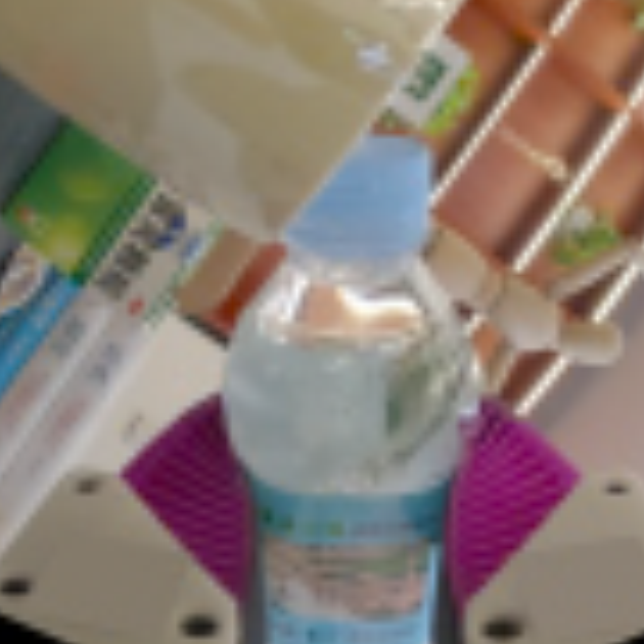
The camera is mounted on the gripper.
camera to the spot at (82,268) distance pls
23 cm.

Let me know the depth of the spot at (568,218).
228 cm.

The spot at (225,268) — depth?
104 cm.

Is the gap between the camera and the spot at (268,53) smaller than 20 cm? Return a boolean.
True

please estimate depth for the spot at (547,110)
229 cm.

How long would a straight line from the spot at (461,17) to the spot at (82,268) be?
233 cm.

